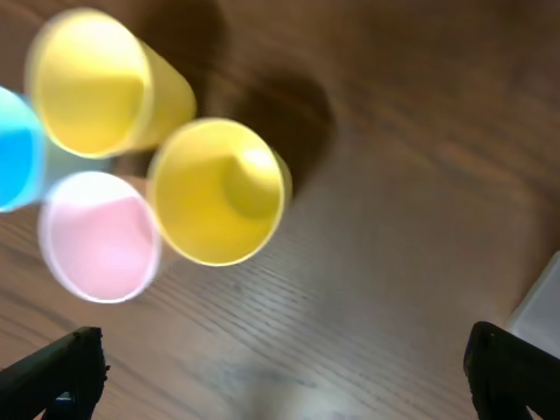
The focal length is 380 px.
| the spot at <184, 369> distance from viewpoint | 0.31 m |
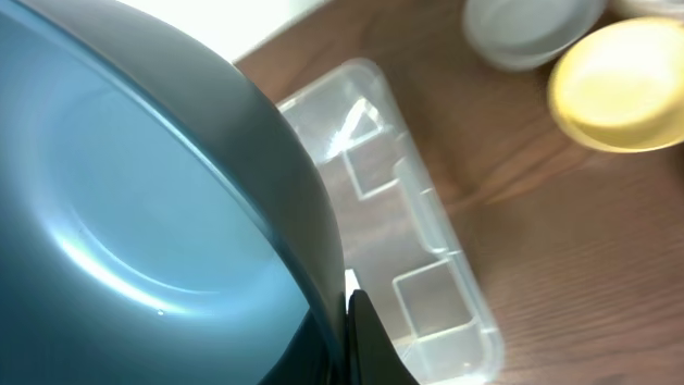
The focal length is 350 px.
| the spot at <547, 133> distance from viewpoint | 0.36 m |
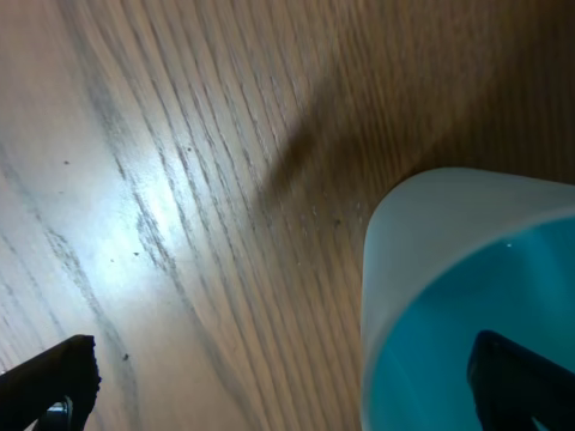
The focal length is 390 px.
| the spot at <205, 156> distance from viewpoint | 0.15 m |
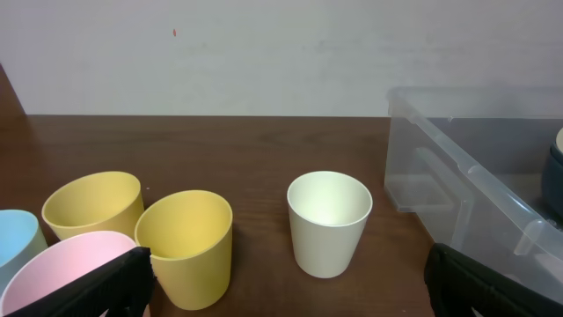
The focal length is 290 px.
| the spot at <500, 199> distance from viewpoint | 0.18 m |
